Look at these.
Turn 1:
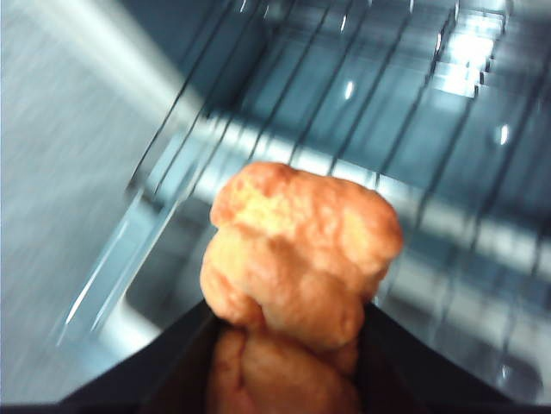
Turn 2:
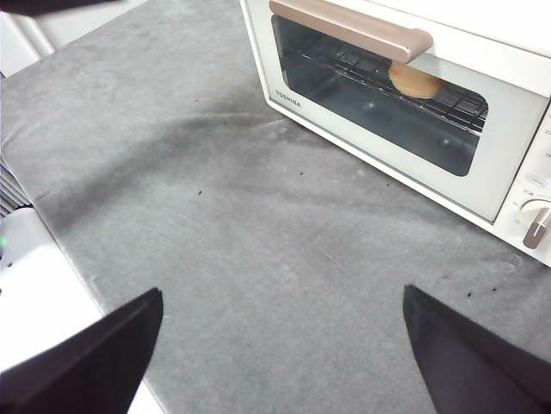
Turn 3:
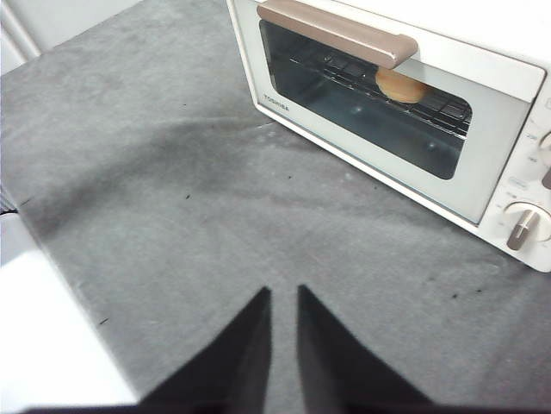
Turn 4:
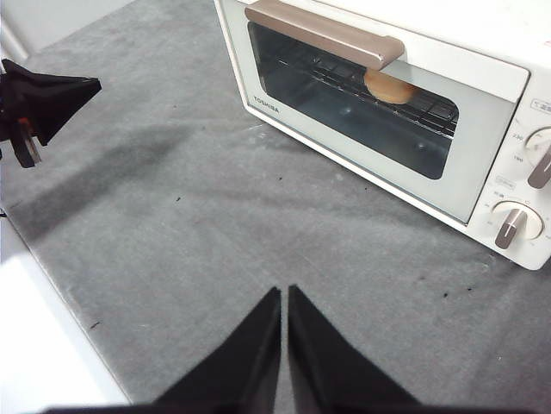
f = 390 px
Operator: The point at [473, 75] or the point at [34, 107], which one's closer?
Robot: point at [473, 75]
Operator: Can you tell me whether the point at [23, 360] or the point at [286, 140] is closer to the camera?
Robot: point at [23, 360]
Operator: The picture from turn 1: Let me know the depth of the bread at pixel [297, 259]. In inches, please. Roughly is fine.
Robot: 4
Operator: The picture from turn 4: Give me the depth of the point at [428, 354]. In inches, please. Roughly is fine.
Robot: 13
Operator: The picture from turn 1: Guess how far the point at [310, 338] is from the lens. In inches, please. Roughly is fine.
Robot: 3
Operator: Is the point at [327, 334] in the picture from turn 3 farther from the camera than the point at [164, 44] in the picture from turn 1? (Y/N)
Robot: N
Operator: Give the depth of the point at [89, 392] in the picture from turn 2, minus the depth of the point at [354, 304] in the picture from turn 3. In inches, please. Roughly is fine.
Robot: -11
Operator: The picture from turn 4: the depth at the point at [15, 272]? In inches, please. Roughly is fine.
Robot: 17
